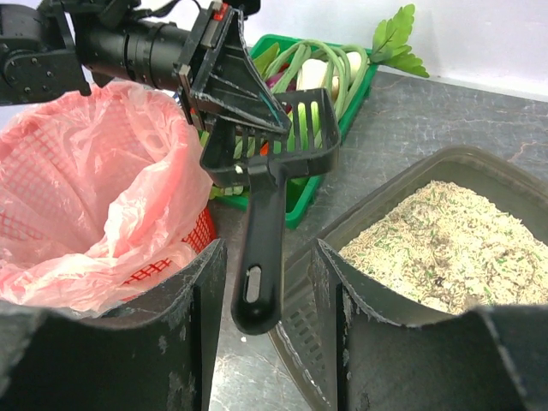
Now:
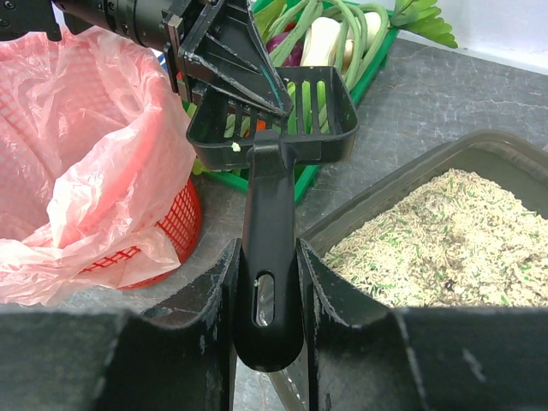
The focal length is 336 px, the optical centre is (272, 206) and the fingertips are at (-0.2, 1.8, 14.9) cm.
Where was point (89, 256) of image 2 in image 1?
[136, 264]
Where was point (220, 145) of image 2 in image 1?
[226, 169]
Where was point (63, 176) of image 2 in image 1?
[115, 201]
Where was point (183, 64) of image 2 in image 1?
[195, 102]
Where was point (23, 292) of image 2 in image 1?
[85, 296]
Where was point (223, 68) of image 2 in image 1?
[228, 101]
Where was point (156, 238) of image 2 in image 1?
[184, 251]
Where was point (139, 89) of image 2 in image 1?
[164, 130]
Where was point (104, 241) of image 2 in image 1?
[147, 252]
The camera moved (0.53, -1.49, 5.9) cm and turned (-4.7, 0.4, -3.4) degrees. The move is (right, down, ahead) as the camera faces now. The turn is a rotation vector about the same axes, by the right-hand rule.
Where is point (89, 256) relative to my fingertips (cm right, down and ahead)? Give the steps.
Same point in image 1: (136, 264)
Lens distortion: small
Corrected for the turn = (136, 264) rotated by (4.7, -0.4, 3.4) degrees = (132, 228)
Parallax in x = 132 − 89 = 43 px
Pixels from centre = 132 − 272 = -140 px
Depth = (focal length × move right − pixels from centre × move ahead) / parallax = (336 × 0.53 − (-140) × 5.9) / 43 = (178.08 − (-826)) / 43 = 1004.08 / 43 = 23.4 cm
Right of the camera = (x − centre x) × depth / focal length = (89 − 272) × 23.4 / 336 = -12.7 cm
Down from the camera = (y − centre y) × depth / focal length = (256 − 206) × 23.4 / 336 = 3.5 cm
From the fingertips = (right, down, depth) − fingertips = (-12.7, 3.5, 23.4) − (-0.2, 1.8, 14.9) = (-12.5, 1.7, 8.5) cm
Is that point where the fingertips would close? no
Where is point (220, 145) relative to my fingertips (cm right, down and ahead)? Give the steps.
Same point in image 1: (226, 169)
Lens distortion: small
Corrected for the turn = (226, 169) rotated by (4.7, -0.4, 3.4) degrees = (226, 138)
Parallax in y = 138 − 145 = -7 px, too small to triangulate
Estimated depth ≈ 18.7 cm
Right of the camera = (x − centre x) × depth / focal length = (220 − 272) × 18.7 / 336 = -2.9 cm
Down from the camera = (y − centre y) × depth / focal length = (145 − 206) × 18.7 / 336 = -3.4 cm
From the fingertips = (right, down, depth) − fingertips = (-2.9, -3.4, 18.7) − (-0.2, 1.8, 14.9) = (-2.7, -5.2, 3.8) cm
Is that point where the fingertips would close? no
